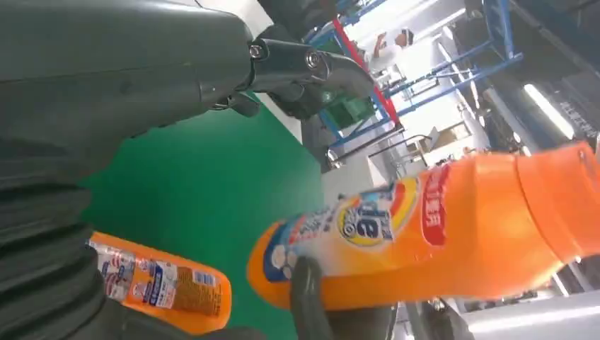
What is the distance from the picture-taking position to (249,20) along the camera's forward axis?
3.463 feet

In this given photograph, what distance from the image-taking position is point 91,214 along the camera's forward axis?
346 mm

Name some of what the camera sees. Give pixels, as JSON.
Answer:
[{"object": "held bottle", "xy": [439, 227]}]

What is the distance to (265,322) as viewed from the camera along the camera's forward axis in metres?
0.535

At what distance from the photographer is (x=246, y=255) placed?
563 mm
